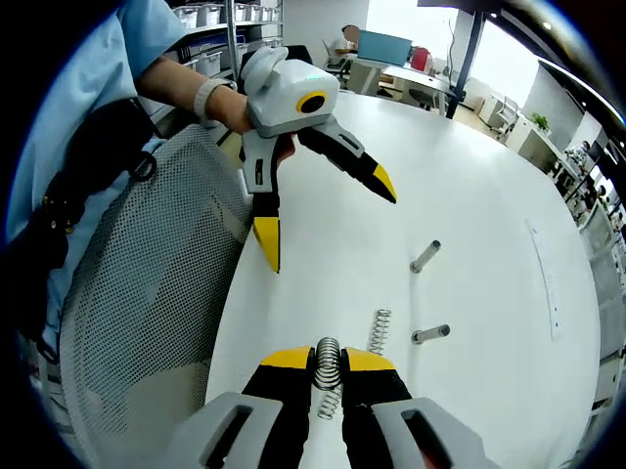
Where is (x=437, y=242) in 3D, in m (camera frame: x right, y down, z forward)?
(0.126, -0.006, 0.201)

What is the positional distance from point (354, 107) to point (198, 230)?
0.526 meters

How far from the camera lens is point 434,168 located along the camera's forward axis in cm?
36.4

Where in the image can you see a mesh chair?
(147, 322)

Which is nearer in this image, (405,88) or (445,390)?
(445,390)

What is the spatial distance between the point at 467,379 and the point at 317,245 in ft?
0.887

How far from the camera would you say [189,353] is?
19.6 cm

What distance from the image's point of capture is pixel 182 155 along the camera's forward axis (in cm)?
18.8

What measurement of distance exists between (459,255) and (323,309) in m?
0.216

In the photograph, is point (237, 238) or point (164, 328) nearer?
point (164, 328)

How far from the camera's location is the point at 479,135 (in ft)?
1.716

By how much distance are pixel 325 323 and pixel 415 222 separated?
0.198m

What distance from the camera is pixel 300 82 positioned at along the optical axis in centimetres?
11.8

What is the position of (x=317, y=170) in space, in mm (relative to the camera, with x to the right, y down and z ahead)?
(-8, -132, 335)

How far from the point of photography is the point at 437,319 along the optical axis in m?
0.218

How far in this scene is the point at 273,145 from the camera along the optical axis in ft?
0.566

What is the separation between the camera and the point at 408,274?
0.811 ft

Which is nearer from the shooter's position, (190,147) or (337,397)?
(337,397)
